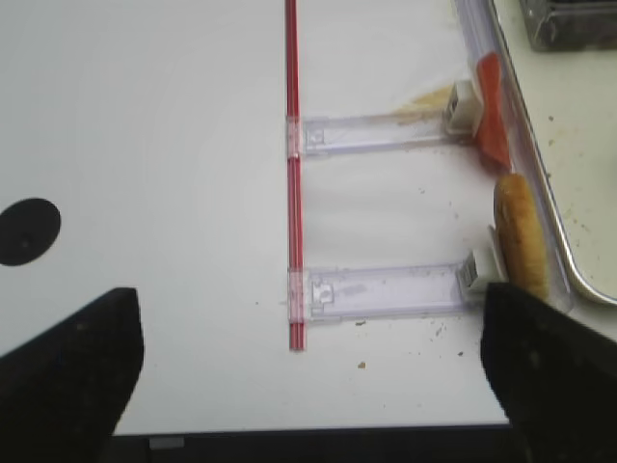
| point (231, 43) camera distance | 18.2 inches |
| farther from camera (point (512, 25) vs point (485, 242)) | point (512, 25) |
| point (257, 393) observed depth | 12.3 inches |
